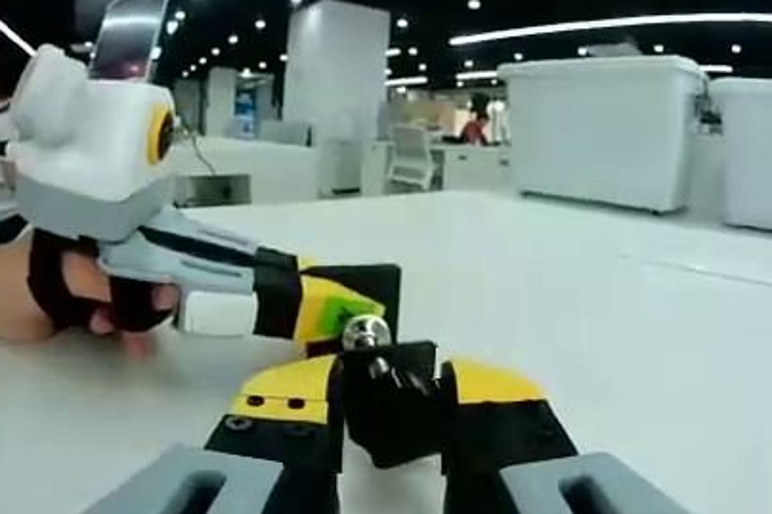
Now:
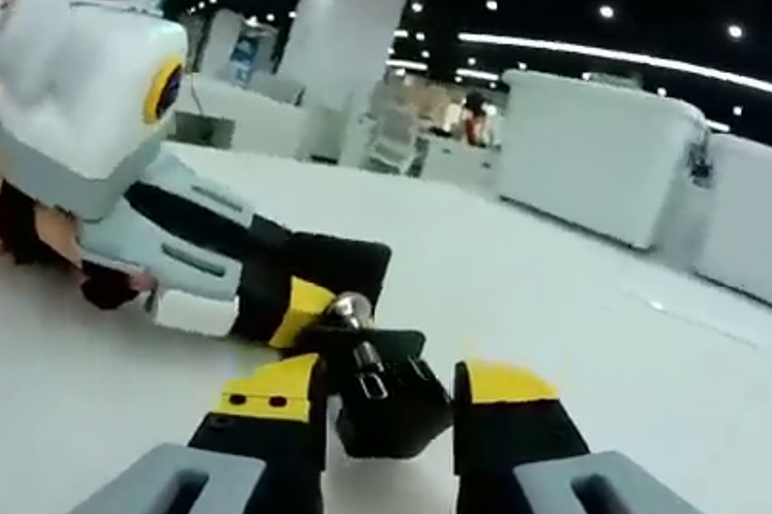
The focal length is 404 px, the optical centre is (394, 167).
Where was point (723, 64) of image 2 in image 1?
[712, 5]
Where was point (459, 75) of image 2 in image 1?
[460, 80]
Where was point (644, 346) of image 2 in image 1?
[676, 309]
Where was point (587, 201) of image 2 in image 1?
[603, 176]
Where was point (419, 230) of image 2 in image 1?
[437, 242]
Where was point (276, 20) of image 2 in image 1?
[268, 66]
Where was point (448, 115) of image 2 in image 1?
[456, 121]
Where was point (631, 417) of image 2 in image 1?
[666, 384]
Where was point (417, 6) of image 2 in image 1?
[403, 22]
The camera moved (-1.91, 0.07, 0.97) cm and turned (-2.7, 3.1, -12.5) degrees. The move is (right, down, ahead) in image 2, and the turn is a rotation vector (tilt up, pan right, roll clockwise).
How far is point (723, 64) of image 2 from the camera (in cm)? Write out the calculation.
Match in image 1: (712, 5)
Lens distortion: too large to triangulate
Depth by eye ≈ 364.9 cm
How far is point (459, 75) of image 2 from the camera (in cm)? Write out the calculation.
Match in image 1: (460, 80)
Lens distortion: small
With the camera's turn undone = (460, 80) rotated by (2.7, -3.1, 12.5) degrees = (458, 75)
Parallax in x = 458 - 459 = -1 px, too small to triangulate
Depth by eye ≈ 537.6 cm
